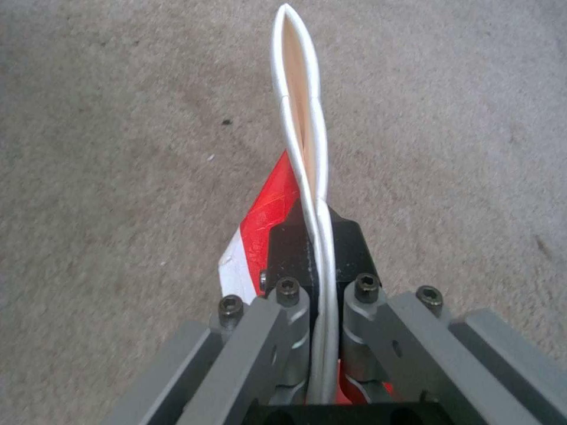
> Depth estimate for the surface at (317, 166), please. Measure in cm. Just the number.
12.5
